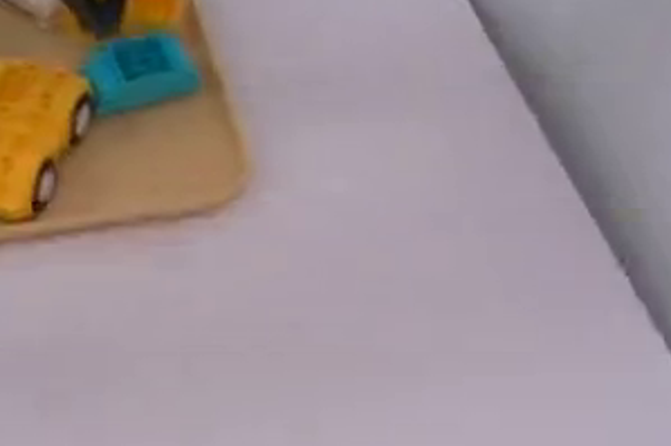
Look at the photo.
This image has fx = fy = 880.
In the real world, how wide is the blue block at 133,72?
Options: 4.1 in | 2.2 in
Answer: 2.2 in
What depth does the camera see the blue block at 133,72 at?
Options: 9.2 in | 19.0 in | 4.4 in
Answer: 19.0 in
